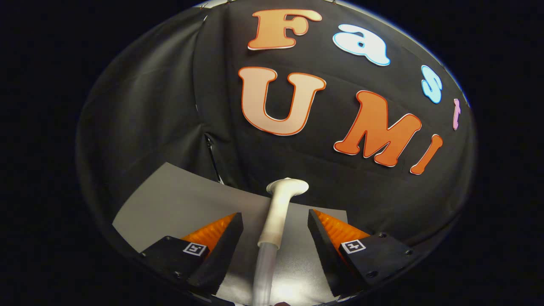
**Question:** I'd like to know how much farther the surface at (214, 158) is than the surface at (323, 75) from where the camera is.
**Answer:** The surface at (214, 158) is farther by 0.462 m.

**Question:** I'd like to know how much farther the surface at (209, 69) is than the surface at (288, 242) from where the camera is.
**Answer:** The surface at (209, 69) is farther by 0.244 m.

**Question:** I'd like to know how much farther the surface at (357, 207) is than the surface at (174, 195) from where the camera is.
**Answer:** The surface at (357, 207) is farther by 0.594 m.

